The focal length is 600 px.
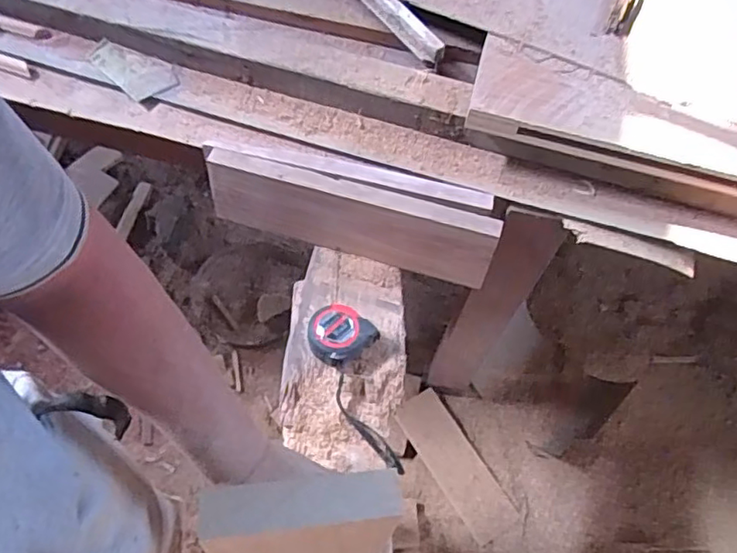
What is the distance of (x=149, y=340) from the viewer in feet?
1.416

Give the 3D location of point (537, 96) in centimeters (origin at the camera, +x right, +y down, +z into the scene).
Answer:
(21.5, -22.9, 76.5)

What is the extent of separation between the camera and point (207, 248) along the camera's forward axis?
5.576 feet

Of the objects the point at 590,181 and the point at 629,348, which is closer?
the point at 590,181

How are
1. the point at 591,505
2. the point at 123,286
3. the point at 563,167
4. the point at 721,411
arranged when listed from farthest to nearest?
the point at 721,411
the point at 591,505
the point at 563,167
the point at 123,286

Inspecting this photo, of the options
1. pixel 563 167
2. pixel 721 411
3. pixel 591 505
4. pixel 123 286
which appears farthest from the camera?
pixel 721 411

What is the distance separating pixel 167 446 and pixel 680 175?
3.749 ft

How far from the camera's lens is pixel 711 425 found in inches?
57.61

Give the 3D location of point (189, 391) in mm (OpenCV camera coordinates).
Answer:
(-142, 91, 479)

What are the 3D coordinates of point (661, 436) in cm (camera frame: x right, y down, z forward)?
(70.0, 38.2, 143.8)

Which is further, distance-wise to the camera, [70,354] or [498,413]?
[498,413]

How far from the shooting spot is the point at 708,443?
1.437m

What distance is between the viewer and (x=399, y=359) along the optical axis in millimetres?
718

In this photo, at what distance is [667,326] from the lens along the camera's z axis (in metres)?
1.598

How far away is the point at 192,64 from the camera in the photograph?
848 millimetres

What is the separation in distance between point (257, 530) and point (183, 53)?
2.341ft

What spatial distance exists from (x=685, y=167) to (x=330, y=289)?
0.459 metres

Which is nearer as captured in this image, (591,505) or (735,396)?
(591,505)

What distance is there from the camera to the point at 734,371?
1.547 metres

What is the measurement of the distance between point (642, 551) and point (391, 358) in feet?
3.117

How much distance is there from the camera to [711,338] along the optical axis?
5.210 ft

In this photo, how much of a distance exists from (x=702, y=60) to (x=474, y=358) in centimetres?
62.2

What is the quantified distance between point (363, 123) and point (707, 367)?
122.5 cm
